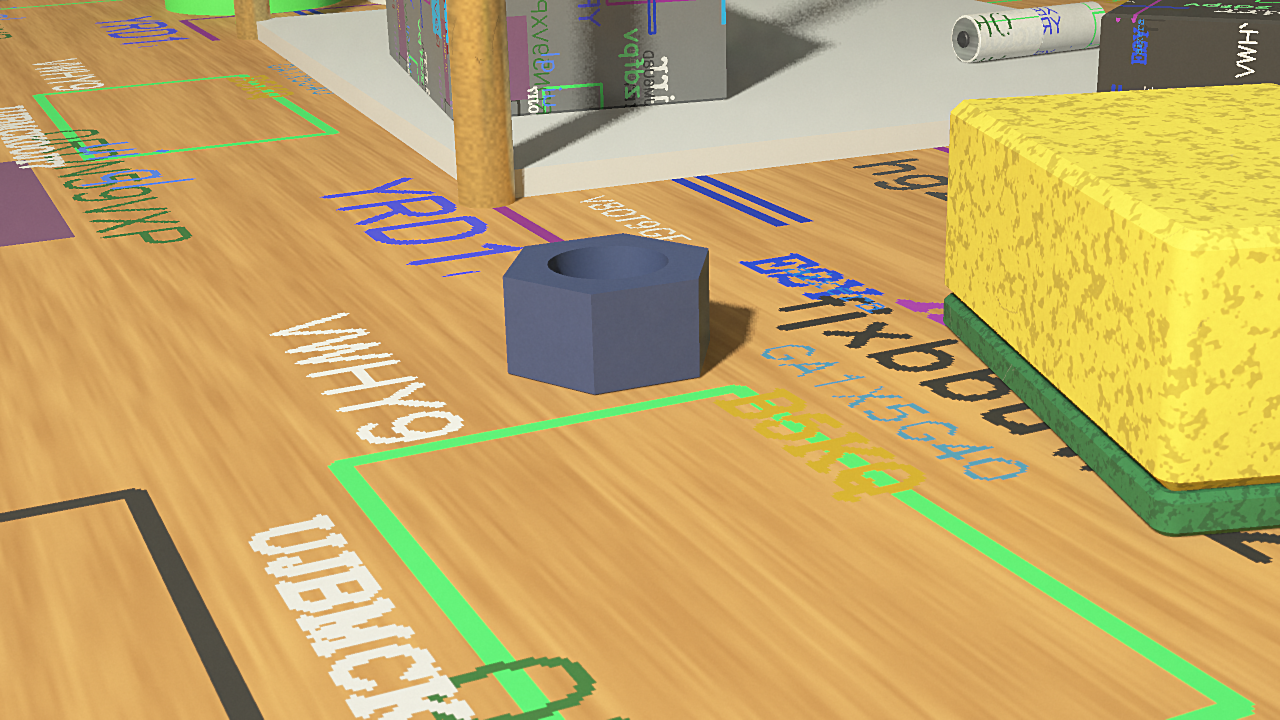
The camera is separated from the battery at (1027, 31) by 52cm.
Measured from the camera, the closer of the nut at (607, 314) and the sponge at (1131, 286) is the sponge.
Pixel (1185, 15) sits 40cm from the camera.
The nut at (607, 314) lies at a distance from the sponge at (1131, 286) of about 8cm.
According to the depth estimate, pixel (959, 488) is 24cm from the camera.
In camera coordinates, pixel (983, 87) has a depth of 48cm.
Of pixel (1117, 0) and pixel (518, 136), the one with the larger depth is pixel (1117, 0).
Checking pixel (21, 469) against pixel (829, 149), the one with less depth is pixel (21, 469).
